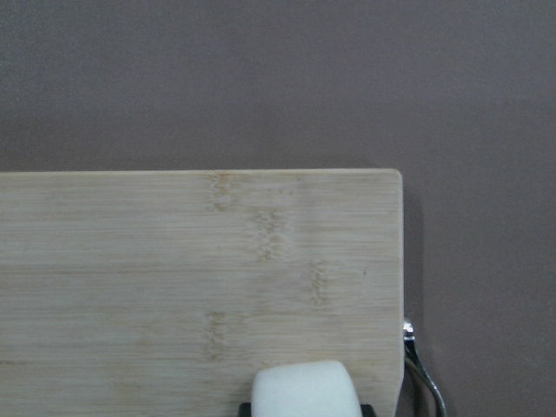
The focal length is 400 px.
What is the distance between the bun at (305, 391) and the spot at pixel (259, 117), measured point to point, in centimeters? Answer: 10.9
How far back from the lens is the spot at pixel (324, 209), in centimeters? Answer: 15.2
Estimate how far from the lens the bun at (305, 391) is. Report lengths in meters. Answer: 0.141
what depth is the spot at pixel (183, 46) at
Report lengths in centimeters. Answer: 17.2
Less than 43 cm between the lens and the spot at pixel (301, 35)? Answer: yes
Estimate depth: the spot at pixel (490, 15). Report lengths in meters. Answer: 0.171
